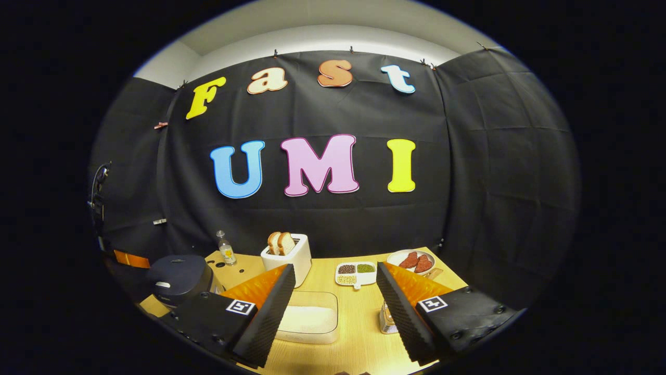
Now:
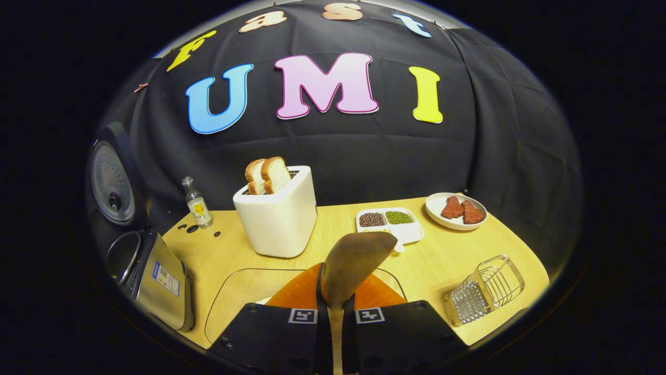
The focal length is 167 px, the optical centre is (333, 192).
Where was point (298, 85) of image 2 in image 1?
[299, 168]
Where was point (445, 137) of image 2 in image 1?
[417, 201]
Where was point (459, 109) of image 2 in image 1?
[433, 170]
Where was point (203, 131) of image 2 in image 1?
[228, 195]
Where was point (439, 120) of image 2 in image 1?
[411, 188]
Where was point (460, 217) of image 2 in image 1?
[413, 268]
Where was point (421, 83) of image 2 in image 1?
[397, 156]
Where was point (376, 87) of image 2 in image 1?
[357, 168]
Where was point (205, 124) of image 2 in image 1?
[230, 190]
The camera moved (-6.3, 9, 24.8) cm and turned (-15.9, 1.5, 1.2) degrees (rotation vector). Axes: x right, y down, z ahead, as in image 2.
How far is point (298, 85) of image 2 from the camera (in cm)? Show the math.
In image 1: (299, 168)
Lens distortion: too large to triangulate
Depth ≈ 44.8 cm
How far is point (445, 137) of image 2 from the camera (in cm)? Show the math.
In image 1: (417, 201)
Lens distortion: too large to triangulate
Depth ≈ 59.6 cm
